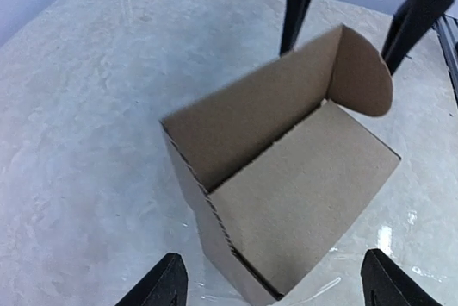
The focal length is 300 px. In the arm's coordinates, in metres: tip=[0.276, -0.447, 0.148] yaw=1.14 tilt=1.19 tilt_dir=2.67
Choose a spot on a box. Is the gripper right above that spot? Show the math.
Box: at (279, 171)
Spot straight below the gripper: (266, 285)
Error right in the picture ~ 0.007 m
Error up in the picture ~ 0.057 m
Picture right, in the arm's axes = (cos(yaw), sin(yaw)) = (cos(1.14), sin(1.14)) = (0.418, 0.909)
Picture up, in the arm's axes = (-sin(yaw), cos(yaw)) = (-0.909, 0.418)
Move = error right * picture right + error up * picture up = 0.007 * (0.418, 0.909) + 0.057 * (-0.909, 0.418) = (-0.049, 0.030) m
Goal = tip + move = (0.276, -0.447) + (-0.049, 0.030) = (0.227, -0.417) m
Distance to move = sqrt((-0.049)**2 + 0.030**2) = 0.057 m
Lined up (within 0.02 m)? 0.057 >= 0.02, so no
